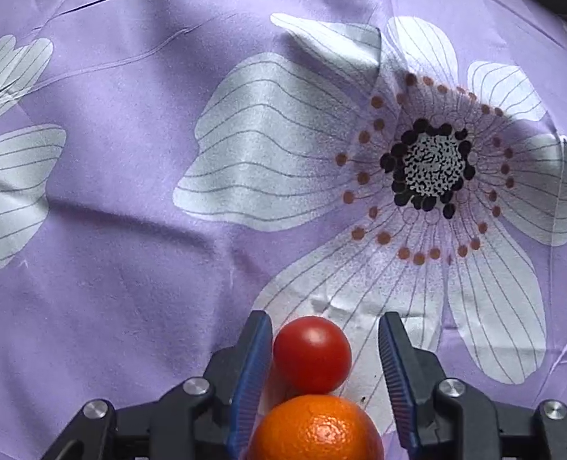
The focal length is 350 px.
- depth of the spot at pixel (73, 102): 0.146 meters
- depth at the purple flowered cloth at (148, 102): 0.151 meters
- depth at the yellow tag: yellow tag not visible
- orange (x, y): (315, 455)
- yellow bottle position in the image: yellow bottle not visible
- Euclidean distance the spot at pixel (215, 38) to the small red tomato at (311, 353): 0.147 meters
